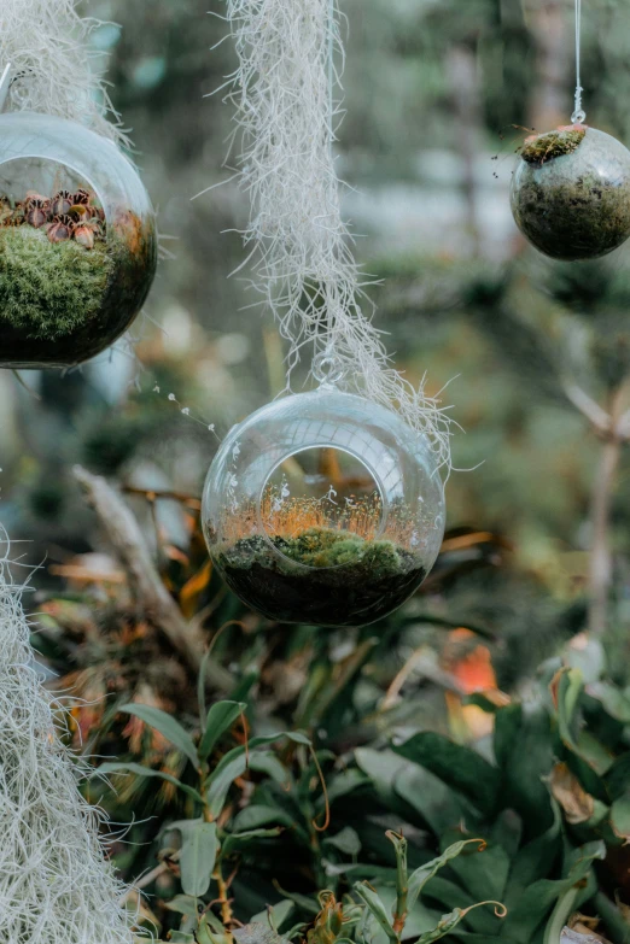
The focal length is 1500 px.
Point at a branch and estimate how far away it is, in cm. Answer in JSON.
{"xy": [144, 572], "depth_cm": 110.1}
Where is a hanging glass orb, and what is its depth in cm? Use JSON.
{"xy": [325, 509], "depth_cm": 76.6}
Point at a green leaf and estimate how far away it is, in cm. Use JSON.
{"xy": [525, 762], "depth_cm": 94.2}
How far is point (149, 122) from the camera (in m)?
1.33
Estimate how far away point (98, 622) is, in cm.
114.4
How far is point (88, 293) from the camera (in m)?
0.77
